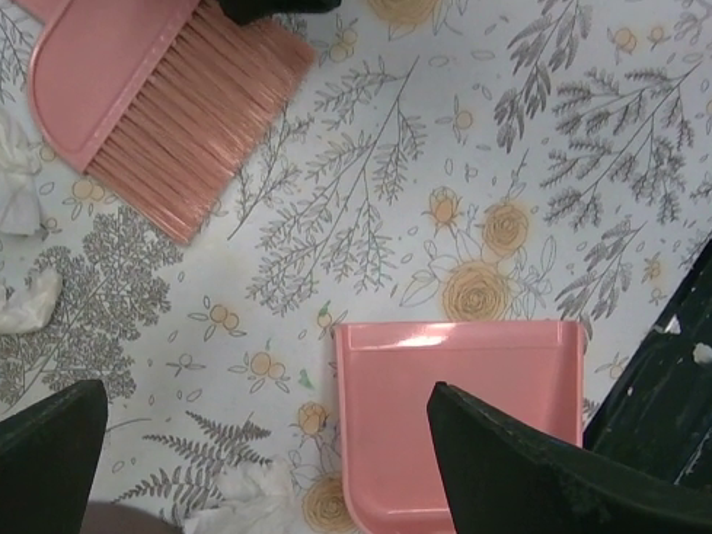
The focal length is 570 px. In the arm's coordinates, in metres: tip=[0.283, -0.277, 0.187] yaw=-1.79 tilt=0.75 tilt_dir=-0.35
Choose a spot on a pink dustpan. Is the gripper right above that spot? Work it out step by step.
Pink dustpan: pixel (521, 365)
Going straight down, the gripper lands at: (234, 318)
Error right in the picture ≈ 0.168 m
Error up in the picture ≈ -0.030 m
Picture right, in the arm's axes = (cos(yaw), sin(yaw)) = (cos(-1.79), sin(-1.79)) = (-0.217, -0.976)
Picture up, in the arm's axes = (-sin(yaw), cos(yaw)) = (0.976, -0.217)
Move = error right × picture right + error up × picture up = 0.168 × (-0.217, -0.976) + (-0.030) × (0.976, -0.217) = (-0.066, -0.157) m
Target = tip + move = (0.283, -0.277) + (-0.066, -0.157) = (0.217, -0.434) m
Distance to move = √((-0.066)² + (-0.157)²) = 0.170 m
Lined up (within 0.02 m)? 0.170 ≥ 0.02, so no
